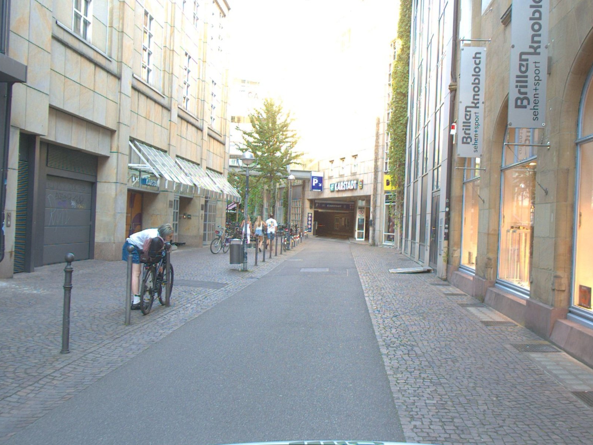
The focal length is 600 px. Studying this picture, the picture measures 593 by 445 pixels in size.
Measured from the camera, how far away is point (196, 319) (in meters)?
9.09

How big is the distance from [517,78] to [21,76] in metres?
9.17

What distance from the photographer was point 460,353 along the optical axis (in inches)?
273

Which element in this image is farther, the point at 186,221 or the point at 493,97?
the point at 186,221

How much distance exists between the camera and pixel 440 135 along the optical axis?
18198 mm

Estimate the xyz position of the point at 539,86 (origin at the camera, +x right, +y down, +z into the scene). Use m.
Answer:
(3.35, -1.79, 8.21)

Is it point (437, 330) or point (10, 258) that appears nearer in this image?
point (437, 330)

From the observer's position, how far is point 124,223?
19.3 metres

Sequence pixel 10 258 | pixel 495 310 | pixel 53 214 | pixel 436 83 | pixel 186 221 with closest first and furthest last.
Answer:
pixel 495 310 < pixel 10 258 < pixel 53 214 < pixel 436 83 < pixel 186 221

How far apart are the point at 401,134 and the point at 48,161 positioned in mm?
18209

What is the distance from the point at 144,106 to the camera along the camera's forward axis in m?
21.0

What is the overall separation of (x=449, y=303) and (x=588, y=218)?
13.0 ft

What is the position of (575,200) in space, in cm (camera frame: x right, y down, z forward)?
(362, -27, 772)

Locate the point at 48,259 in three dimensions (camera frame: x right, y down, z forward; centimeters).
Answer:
(-669, 96, 1624)

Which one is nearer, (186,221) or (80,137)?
(80,137)

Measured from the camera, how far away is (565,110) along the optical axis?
306 inches

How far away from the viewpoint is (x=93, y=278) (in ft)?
46.3

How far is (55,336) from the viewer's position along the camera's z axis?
737 cm

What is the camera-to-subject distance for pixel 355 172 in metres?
42.9

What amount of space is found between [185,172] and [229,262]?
785 cm

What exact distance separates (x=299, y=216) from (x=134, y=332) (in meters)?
48.7

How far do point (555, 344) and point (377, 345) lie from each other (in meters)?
2.25

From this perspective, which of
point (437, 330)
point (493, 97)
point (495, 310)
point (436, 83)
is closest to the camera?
point (437, 330)
